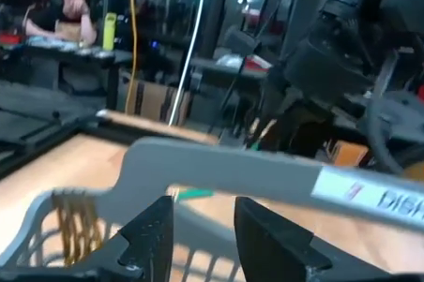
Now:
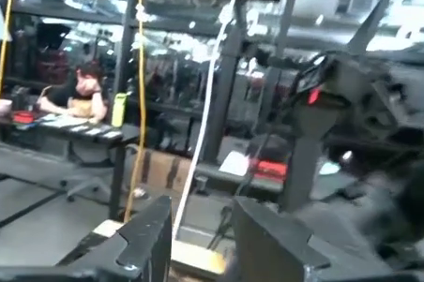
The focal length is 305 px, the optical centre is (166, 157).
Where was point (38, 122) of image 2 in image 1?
[26, 43]
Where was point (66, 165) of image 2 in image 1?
[57, 96]
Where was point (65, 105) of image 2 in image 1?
[52, 29]
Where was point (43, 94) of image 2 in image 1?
[27, 15]
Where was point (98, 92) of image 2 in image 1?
[86, 13]
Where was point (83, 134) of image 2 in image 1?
[73, 54]
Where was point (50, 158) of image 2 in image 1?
[40, 91]
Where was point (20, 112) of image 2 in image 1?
[5, 32]
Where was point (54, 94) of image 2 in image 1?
[39, 17]
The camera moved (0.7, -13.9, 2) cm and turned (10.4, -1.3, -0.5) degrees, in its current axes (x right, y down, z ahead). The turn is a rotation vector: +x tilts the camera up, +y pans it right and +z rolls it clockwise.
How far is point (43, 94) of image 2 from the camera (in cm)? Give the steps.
In image 1: (27, 15)
Lens distortion: small
Corrected for the turn = (27, 15) rotated by (-10.4, 1.3, 0.5) degrees = (45, 78)
Parallax in y = 78 − 94 = -16 px
Pixels from centre = 78 − 157 = -79 px
Depth = (focal length × move down − pixels from centre × move ahead) / parallax = (305 × (-13.9) − (-79) × 2) / (-16) = (-4239.5 − (-158)) / (-16) = -4081.5 / (-16) = 255.1 cm
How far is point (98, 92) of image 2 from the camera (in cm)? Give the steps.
In image 1: (86, 13)
Lens distortion: small
Corrected for the turn = (86, 13) rotated by (-10.4, 1.3, 0.5) degrees = (99, 76)
Parallax in y = 76 − 92 = -16 px
Pixels from centre = 76 − 157 = -81 px
Depth = (focal length × move down − pixels from centre × move ahead) / parallax = (305 × (-13.9) − (-81) × 2) / (-16) = (-4239.5 − (-162)) / (-16) = -4077.5 / (-16) = 254.8 cm
